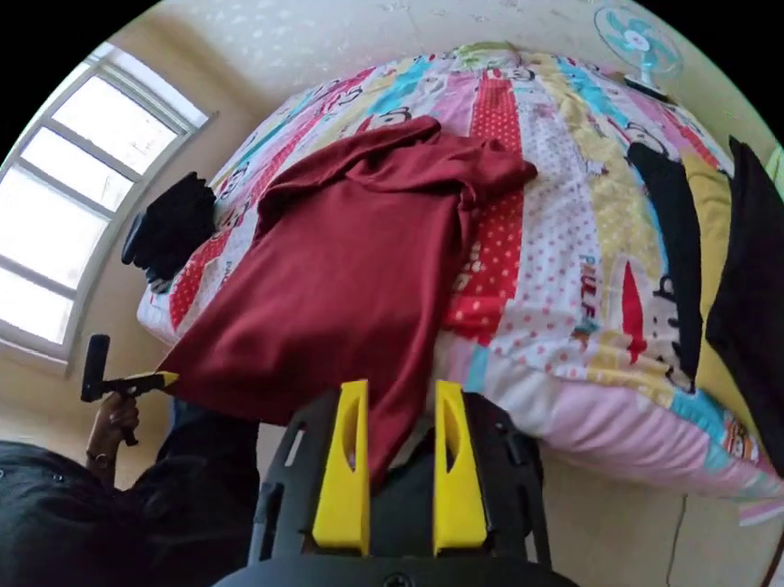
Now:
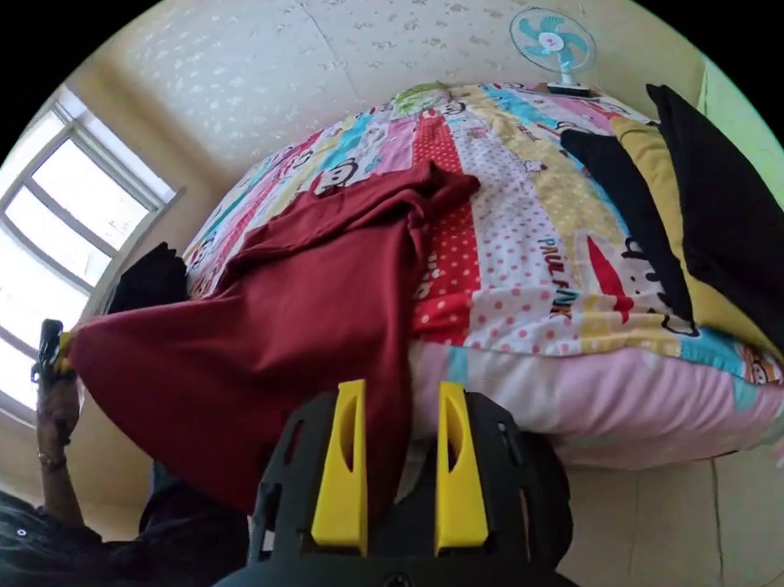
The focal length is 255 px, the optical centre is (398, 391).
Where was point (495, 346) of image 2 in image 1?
[514, 355]
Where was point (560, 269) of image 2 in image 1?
[592, 292]
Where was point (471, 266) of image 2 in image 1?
[511, 266]
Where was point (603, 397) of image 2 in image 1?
[592, 422]
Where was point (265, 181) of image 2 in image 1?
[307, 114]
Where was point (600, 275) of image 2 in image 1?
[626, 308]
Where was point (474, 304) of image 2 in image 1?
[506, 312]
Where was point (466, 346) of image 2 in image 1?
[489, 348]
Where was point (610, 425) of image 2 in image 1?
[590, 445]
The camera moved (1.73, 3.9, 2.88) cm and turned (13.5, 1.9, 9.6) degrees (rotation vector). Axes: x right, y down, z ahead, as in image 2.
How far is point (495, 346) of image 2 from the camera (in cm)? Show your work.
In image 1: (514, 355)
Lens distortion: small
Without the rotation = (514, 355) rotated by (-13.5, -1.9, -9.6) degrees = (500, 398)
Shift in y = 398 − 346 = 52 px
Pixels from centre = 398 − 391 = 7 px
Depth = (focal length × move down − pixels from centre × move ahead) / shift = (255 × 3.9 − 7 × 2.88) / 52 = (994.5 − 20.16) / 52 = 974.34 / 52 = 18.7 cm
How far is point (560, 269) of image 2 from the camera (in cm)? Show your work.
In image 1: (592, 292)
Lens distortion: too large to triangulate
Depth ≈ 20.4 cm
